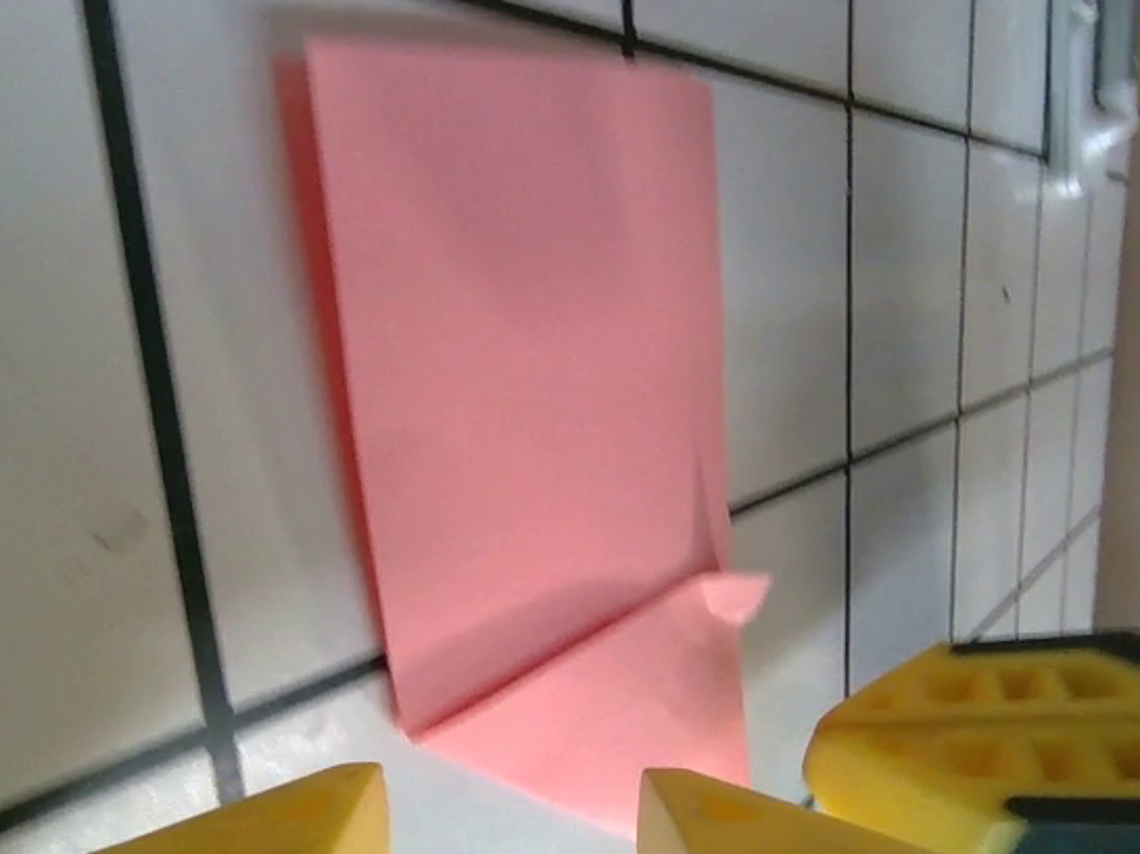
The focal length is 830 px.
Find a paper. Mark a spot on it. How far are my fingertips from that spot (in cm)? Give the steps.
Where the fingertips would meet: at (509, 806), depth ≈ 9.4 cm
Paper: at (512, 241), depth ≈ 14.0 cm
Ahead = object depth − fingertip depth = 14.0 − 9.4 = 4.6 cm
Right of the fingertips ≈ 0.1 cm
Down from the fingertips ≈ -7.9 cm
Distance = √(ahead² + right² + down²) = √(4.6² + 0.1² + (-7.9)²) = 9.1 cm
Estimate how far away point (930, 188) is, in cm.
27.1
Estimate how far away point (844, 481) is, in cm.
24.4
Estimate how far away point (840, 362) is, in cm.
23.5
